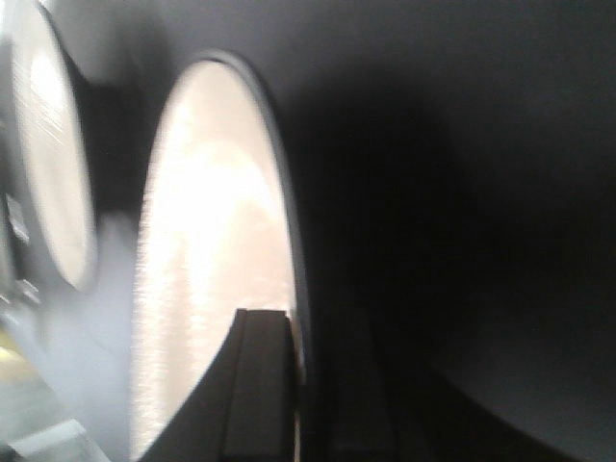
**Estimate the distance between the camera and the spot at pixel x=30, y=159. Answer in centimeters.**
43.6 centimeters

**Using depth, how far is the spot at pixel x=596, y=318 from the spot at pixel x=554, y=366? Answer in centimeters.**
1.7 centimeters

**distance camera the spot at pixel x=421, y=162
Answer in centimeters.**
14.5 centimeters

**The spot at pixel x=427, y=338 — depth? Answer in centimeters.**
15.1 centimeters

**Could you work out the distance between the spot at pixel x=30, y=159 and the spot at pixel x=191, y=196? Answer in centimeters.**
30.7 centimeters

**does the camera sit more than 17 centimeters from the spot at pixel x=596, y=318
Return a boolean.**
false

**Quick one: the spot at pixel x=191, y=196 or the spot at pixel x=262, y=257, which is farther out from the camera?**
the spot at pixel x=191, y=196

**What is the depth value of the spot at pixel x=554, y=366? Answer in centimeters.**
12.3 centimeters

